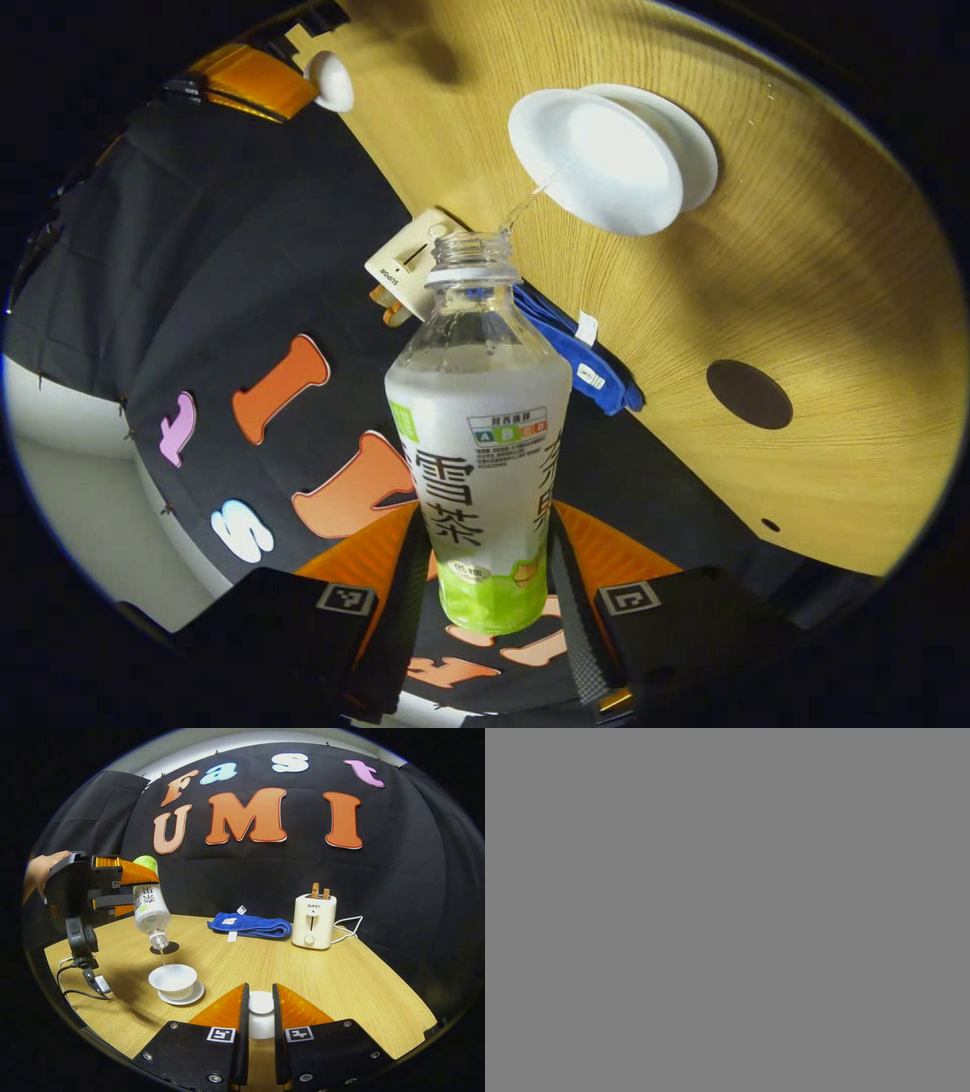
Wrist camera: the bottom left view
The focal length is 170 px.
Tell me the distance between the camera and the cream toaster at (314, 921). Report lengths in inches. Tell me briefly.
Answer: The depth is 15.7 inches.
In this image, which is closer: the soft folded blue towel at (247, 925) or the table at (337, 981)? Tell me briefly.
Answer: That would be the table.
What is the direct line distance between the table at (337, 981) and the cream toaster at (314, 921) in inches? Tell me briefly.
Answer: My estimate is 7.7 inches.
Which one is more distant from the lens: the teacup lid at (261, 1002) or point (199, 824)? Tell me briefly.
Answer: That would be point (199, 824).
